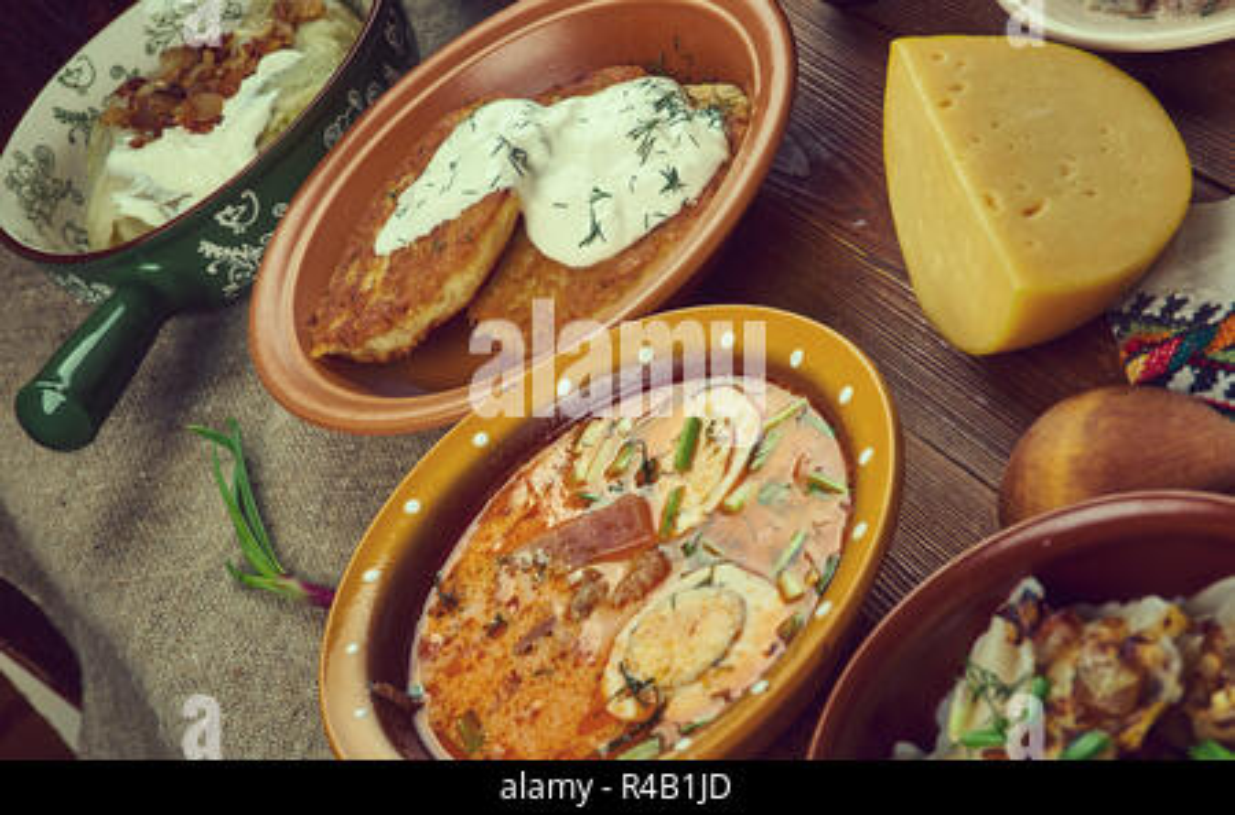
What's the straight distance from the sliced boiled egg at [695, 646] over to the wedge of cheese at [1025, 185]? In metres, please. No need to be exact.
Around 0.16 m, point to point.
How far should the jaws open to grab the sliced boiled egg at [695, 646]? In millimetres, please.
36 mm wide.
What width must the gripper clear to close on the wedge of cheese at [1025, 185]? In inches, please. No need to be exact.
Around 4 in across.
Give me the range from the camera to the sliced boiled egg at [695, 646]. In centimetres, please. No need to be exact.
Its depth is about 46 cm.
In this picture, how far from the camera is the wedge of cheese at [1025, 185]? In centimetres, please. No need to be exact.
That's 47 cm.
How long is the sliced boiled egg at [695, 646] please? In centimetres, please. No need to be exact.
Roughly 6 cm at its longest.
